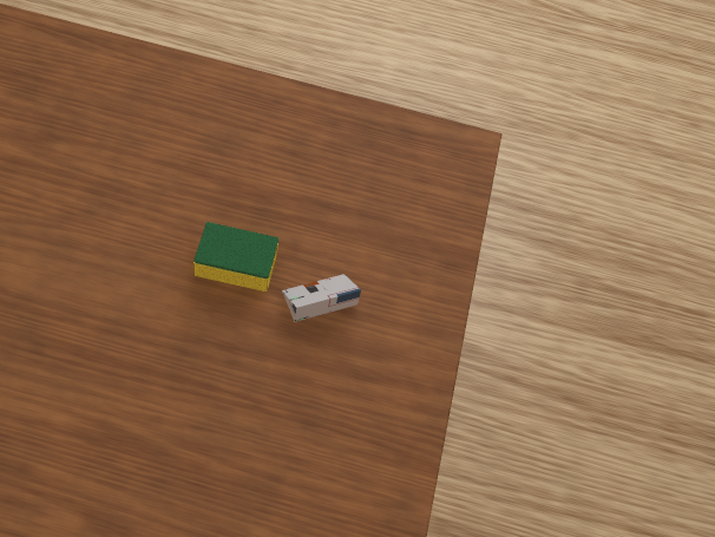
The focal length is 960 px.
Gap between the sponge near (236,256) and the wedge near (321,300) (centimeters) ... 2
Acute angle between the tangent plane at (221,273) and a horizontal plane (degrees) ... 89
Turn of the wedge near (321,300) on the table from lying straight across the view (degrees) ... 22
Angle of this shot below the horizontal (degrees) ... 57
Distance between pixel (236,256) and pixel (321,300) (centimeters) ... 12
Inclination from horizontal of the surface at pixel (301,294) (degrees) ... 37
